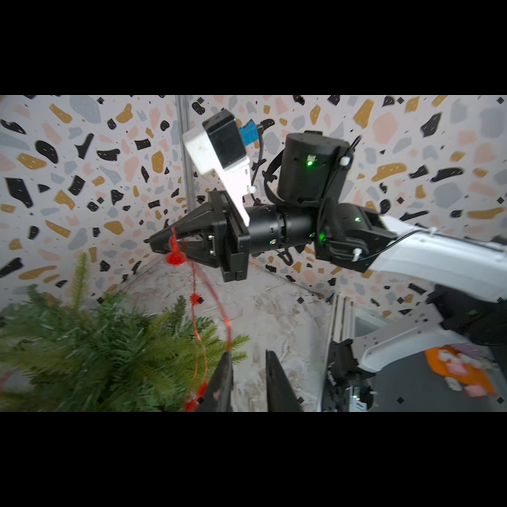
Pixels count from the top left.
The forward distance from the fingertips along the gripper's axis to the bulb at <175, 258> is 11.7 centimeters.
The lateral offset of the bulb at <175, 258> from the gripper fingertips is 8.4 centimeters left.
